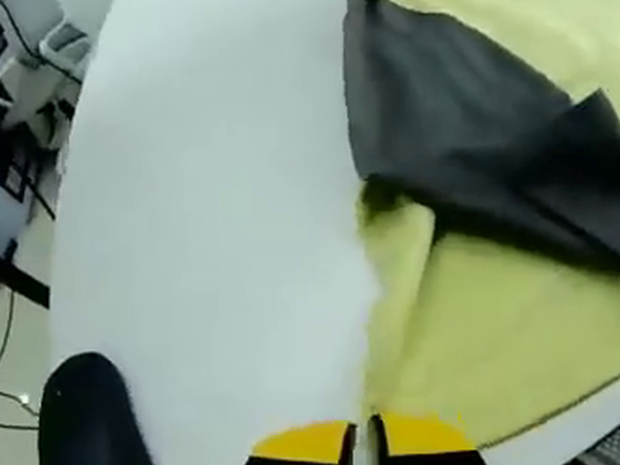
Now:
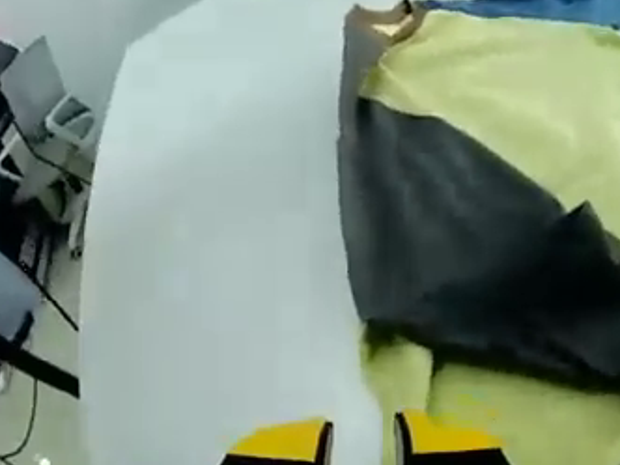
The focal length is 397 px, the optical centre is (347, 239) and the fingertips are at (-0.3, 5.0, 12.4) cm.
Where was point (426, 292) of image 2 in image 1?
[432, 156]
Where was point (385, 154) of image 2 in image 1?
[393, 40]
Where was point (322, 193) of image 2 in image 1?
[325, 80]
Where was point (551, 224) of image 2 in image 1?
[562, 112]
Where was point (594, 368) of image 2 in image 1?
[608, 246]
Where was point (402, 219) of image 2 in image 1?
[409, 92]
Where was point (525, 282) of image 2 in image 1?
[537, 155]
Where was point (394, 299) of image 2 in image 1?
[399, 158]
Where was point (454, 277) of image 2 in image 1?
[462, 146]
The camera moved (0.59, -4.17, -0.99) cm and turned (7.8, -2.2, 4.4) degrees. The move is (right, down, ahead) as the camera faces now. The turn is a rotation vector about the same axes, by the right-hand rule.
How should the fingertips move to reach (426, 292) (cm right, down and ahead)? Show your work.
Same point in image 1: (432, 156)
Lens distortion: small
Without the rotation = (432, 156) rotated by (-7.8, 2.2, -4.4) degrees = (442, 204)
Parallax in y = 204 - 292 = -88 px
Pixels from centre = 204 - 239 = -35 px
Depth = (focal length * move down - pixels from centre * move ahead) / parallax = (397 * (-4.17) - (-35) * (-0.99)) / (-88) = (-1655.49 - 34.65) / (-88) = -1690.14 / (-88) = 19.2 cm
Right of the camera = (x - centre x) * depth / focal length = (426 - 347) * 19.2 / 397 = 3.8 cm
Down from the camera = (y - centre y) * depth / focal length = (292 - 239) * 19.2 / 397 = 2.6 cm
From the fingertips = (right, down, depth) - fingertips = (3.8, 2.6, 19.2) - (-0.3, 5.0, 12.4) = (4.1, -2.4, 6.8) cm
Would closing now pinch that exact spot? no
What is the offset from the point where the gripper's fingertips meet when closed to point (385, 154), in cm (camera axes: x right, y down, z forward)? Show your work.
Same point in image 1: (393, 40)
Lens distortion: too large to triangulate
Depth by eye: about 25.4 cm
Right of the camera: about 2.5 cm
Down from the camera: about -5.6 cm
From the fingertips = (right, down, depth) - fingertips = (2.5, -5.6, 25.4) - (-0.3, 5.0, 12.4) = (2.8, -10.6, 13.0) cm
Would closing now pinch that exact spot? no
